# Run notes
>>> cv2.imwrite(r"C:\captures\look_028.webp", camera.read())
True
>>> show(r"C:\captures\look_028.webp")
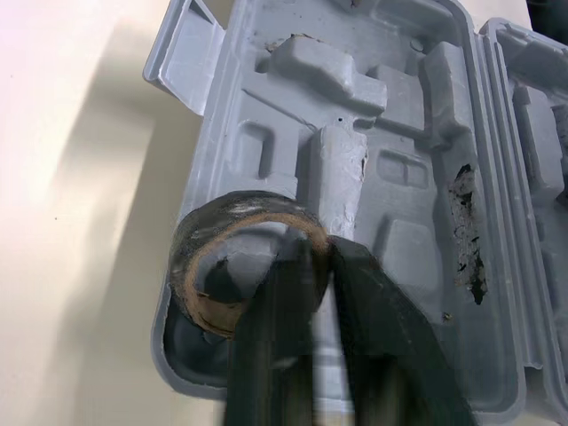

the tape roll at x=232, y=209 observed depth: 3.2 inches.
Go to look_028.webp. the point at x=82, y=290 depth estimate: 4.4 inches.
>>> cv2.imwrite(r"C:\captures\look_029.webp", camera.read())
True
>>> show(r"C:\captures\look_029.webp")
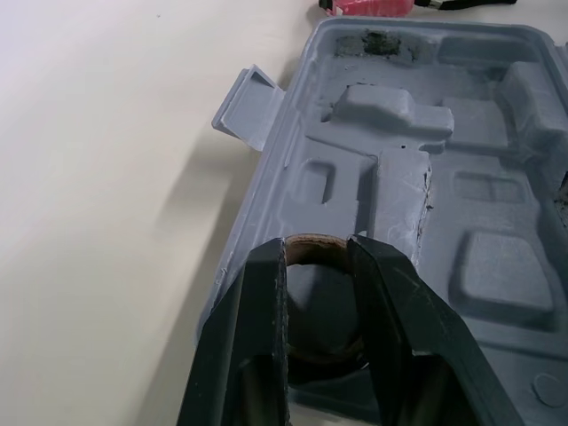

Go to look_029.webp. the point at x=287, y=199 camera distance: 5.2 inches.
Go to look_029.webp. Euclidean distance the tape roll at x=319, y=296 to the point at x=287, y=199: 1.7 inches.
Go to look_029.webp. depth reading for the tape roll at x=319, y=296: 4.0 inches.
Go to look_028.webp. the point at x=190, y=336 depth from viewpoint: 3.8 inches.
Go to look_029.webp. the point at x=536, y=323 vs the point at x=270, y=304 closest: The point at x=270, y=304.
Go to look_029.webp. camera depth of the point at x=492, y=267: 4.4 inches.
